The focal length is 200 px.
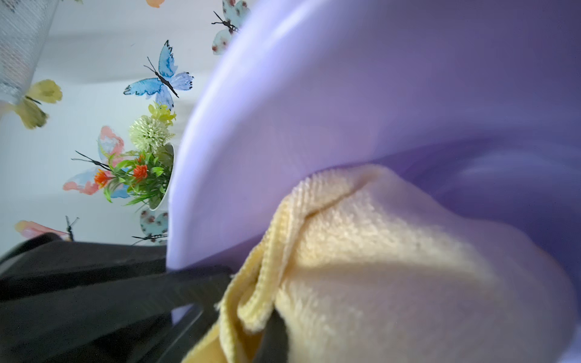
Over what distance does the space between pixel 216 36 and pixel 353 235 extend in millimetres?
598

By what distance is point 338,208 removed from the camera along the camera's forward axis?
0.215ft

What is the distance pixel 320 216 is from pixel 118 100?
1.829ft

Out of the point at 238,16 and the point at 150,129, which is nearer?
the point at 150,129

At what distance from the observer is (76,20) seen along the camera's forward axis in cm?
37.4

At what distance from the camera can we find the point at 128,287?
0.08 meters

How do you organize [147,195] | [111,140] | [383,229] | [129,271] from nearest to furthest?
[383,229] → [129,271] → [147,195] → [111,140]

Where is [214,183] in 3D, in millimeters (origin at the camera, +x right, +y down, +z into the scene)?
(-23, 1, 60)

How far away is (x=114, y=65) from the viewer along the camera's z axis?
0.42 m

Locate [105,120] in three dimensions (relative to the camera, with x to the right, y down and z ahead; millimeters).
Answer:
(-396, -119, 431)

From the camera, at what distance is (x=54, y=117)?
1.298 feet

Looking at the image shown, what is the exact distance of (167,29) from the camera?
0.45 meters

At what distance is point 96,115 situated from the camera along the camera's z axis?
0.42 m

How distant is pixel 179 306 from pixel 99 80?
535 millimetres

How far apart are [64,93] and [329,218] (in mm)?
586

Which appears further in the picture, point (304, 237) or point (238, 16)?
point (238, 16)

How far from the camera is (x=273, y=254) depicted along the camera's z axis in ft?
0.21

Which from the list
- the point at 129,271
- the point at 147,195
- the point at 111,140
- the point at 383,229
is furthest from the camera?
the point at 111,140

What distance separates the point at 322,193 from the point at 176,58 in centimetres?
56.0

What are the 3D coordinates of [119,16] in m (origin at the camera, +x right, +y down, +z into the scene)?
(-0.342, -0.303, 0.401)

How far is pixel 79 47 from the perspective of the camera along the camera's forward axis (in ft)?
1.27

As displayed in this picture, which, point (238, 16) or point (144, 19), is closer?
point (144, 19)

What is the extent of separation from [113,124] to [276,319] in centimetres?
55.6
